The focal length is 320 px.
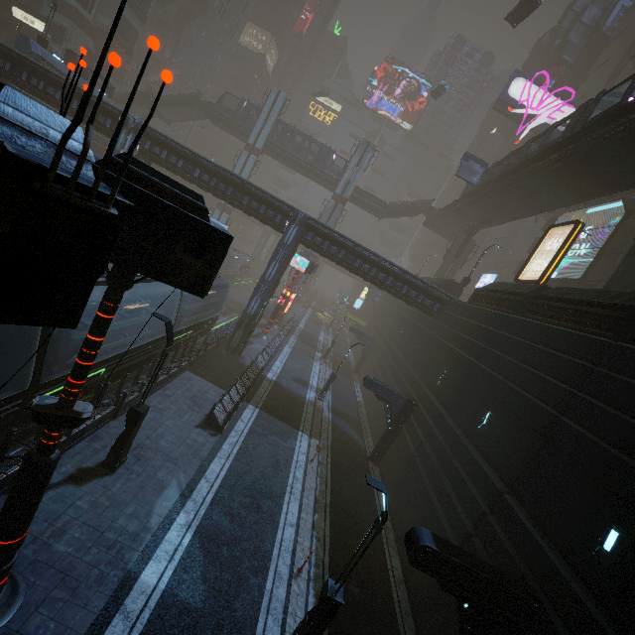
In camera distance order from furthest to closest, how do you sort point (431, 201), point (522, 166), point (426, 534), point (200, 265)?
point (431, 201)
point (522, 166)
point (426, 534)
point (200, 265)

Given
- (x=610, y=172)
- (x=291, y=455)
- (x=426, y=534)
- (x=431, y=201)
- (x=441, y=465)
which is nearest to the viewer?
(x=426, y=534)

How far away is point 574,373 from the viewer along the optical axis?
1052 centimetres

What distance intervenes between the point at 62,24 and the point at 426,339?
218 ft

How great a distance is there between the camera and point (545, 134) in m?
25.0

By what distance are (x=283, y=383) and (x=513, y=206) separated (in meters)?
27.3

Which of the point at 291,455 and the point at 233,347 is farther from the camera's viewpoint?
the point at 233,347

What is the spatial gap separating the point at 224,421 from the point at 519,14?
4997 centimetres

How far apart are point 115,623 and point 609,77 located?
81.7 meters

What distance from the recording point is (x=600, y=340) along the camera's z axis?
10.3 m

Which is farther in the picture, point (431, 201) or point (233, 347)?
point (431, 201)

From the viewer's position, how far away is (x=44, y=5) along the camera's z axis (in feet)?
149

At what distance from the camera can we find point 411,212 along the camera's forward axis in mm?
47531

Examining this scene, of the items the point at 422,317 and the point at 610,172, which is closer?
the point at 610,172

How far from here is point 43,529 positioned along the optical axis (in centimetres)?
841

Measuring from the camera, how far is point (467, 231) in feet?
131

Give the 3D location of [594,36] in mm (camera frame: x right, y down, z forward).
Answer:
(56992, -57807, 65250)

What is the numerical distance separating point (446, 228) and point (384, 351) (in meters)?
26.0

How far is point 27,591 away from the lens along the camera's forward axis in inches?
283

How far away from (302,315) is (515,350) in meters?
44.0

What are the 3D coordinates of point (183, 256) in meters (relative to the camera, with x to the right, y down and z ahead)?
(-2.23, -1.01, 5.26)

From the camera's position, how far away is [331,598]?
798cm

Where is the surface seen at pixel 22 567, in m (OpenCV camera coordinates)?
(-7.00, 5.92, 7.53)
